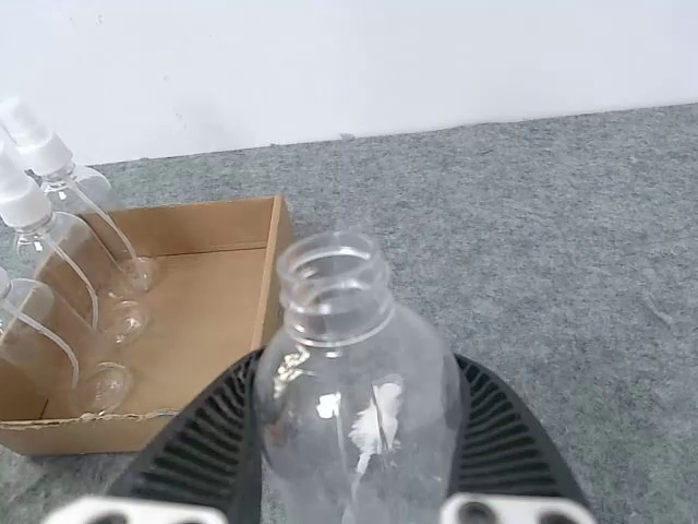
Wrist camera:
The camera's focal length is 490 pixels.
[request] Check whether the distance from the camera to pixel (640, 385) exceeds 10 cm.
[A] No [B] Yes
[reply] B
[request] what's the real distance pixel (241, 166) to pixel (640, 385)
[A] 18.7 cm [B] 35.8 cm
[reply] B
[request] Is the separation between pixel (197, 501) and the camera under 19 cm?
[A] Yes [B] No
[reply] A
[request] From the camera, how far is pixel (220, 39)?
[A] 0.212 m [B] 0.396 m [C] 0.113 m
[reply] B
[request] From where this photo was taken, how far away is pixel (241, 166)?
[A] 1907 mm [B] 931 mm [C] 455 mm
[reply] C
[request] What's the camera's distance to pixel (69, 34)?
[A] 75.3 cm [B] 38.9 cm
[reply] B
